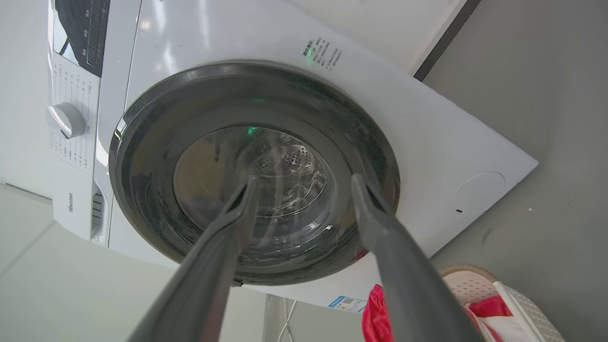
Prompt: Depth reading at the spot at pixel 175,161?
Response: About 37.9 centimeters.

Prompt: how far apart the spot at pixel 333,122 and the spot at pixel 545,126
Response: About 47.8 centimeters.

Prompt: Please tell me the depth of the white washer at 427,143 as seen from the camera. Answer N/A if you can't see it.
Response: About 40.4 centimeters.

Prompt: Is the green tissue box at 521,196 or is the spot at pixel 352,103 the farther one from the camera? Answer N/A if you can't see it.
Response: N/A

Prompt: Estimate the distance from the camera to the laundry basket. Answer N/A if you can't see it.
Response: About 39.3 centimeters.

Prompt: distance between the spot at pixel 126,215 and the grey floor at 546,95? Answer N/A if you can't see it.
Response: About 88.2 centimeters.

